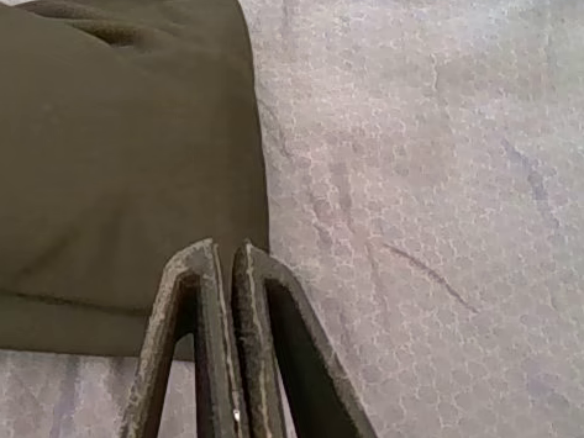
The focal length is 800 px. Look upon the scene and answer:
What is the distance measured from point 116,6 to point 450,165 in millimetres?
158

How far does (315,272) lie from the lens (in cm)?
30.6

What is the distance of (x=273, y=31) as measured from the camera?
0.389 metres

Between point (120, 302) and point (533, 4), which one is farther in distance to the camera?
point (533, 4)

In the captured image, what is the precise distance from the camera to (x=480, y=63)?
38.1cm

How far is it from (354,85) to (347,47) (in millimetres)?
27

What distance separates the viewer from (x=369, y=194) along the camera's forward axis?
12.96 inches

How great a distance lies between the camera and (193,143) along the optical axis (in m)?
0.298

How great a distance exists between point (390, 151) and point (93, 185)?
0.420 ft

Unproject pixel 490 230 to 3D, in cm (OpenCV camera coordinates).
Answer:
(7.4, 0.5, 32.1)

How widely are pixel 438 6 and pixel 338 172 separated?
0.119m

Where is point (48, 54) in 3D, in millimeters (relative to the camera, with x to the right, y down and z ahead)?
(-96, -65, 307)

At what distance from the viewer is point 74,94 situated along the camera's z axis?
0.298m

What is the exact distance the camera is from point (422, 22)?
0.398 meters

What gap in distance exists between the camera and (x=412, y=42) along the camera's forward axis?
388mm

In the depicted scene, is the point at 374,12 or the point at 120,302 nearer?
the point at 120,302

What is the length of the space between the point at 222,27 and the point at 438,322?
0.152m

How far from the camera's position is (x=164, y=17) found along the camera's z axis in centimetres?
34.8

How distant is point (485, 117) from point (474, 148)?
19 mm

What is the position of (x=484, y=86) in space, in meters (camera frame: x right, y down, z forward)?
(0.081, -0.056, 0.371)
